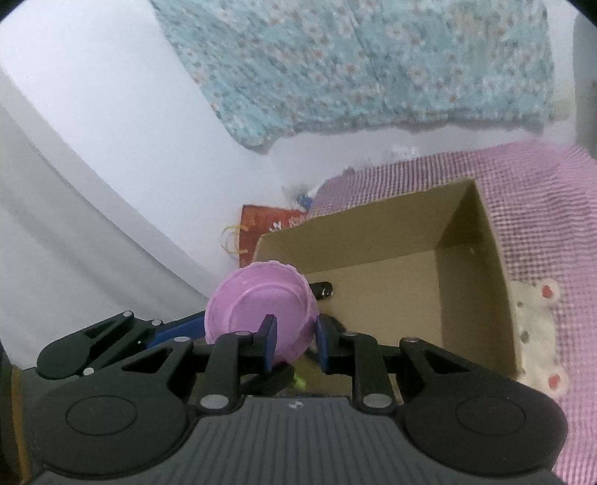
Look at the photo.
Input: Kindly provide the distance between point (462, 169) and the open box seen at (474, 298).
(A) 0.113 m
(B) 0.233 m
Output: B
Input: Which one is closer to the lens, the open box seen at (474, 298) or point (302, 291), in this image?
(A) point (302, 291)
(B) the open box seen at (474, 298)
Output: A
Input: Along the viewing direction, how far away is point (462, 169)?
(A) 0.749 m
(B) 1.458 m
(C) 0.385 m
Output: C
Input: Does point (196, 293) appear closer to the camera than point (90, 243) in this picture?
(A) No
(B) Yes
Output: A
